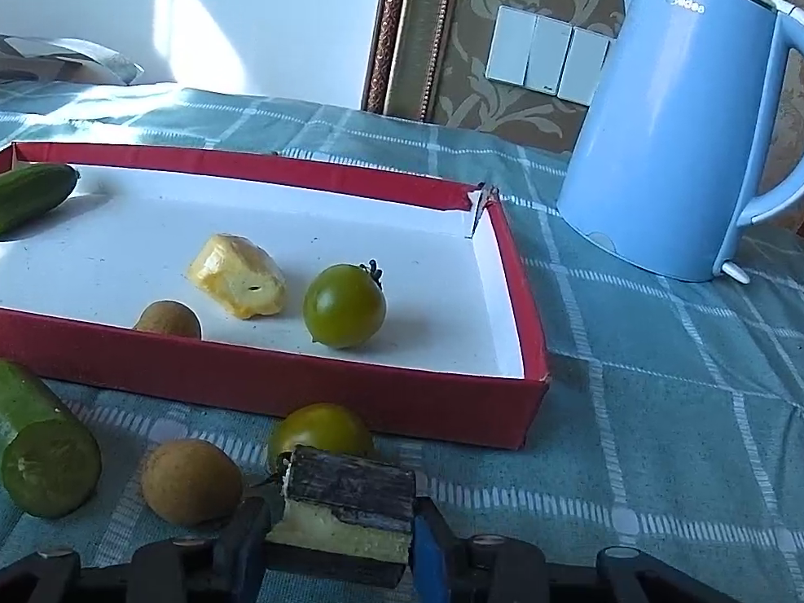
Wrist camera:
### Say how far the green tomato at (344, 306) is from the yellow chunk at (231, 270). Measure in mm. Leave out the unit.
54

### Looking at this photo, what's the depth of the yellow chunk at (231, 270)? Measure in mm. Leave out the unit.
265

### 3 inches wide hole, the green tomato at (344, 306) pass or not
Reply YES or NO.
YES

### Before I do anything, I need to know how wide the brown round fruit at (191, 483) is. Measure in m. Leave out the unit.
0.031

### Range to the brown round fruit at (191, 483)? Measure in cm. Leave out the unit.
17.7

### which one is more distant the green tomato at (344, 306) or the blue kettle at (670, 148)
blue kettle

